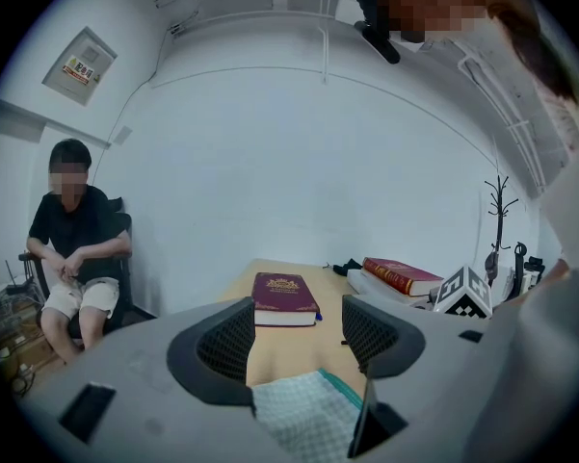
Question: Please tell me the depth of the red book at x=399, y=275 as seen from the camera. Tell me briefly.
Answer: The red book at x=399, y=275 is at a depth of 35.8 cm.

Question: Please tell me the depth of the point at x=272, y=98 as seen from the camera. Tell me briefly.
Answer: The point at x=272, y=98 is at a depth of 73.3 cm.

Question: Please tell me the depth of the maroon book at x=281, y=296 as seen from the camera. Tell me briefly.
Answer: The maroon book at x=281, y=296 is at a depth of 35.1 cm.

